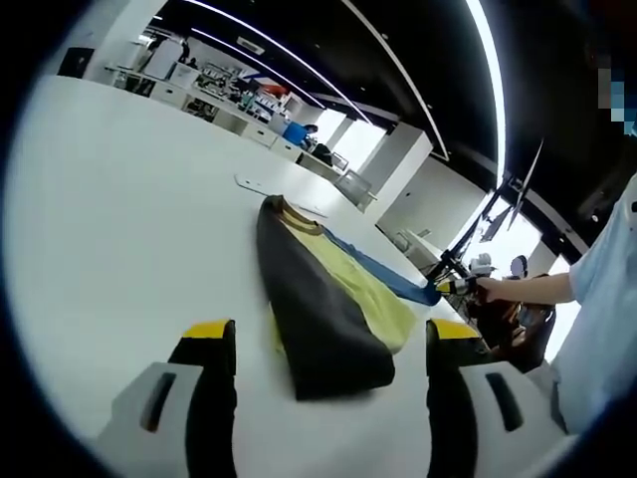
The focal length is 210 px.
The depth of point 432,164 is 473.9 cm.
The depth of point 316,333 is 17.2 cm.
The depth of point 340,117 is 611.6 cm.
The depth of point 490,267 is 45.1 cm.
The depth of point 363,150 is 553.5 cm.
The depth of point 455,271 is 91.6 cm.
